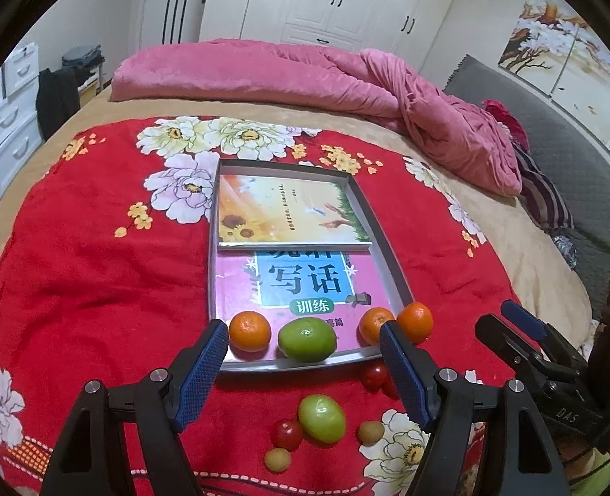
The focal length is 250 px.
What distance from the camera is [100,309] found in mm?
203

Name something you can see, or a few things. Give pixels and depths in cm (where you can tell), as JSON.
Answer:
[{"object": "red flowered blanket", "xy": [86, 284]}, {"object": "shallow grey metal tray", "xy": [394, 266], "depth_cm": 31.9}]

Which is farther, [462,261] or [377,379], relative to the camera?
[462,261]

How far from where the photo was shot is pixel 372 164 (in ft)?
1.630

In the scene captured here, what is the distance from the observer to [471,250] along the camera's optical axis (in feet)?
1.371

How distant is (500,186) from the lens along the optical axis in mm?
666

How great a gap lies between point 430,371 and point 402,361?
1.2 cm

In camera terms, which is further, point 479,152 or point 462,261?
point 479,152

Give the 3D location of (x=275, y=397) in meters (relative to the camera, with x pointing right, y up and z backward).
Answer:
(-0.027, -0.137, -0.202)

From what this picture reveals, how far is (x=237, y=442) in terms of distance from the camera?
16.6 cm

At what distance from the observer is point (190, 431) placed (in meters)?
0.158

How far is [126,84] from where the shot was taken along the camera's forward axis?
464 mm

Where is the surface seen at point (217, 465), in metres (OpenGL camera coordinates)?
(-0.076, -0.185, -0.146)

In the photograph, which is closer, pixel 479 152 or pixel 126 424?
pixel 126 424

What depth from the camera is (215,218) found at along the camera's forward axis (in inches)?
11.58

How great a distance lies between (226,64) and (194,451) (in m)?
0.838

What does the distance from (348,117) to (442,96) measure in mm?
433

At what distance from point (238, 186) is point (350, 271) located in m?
0.199
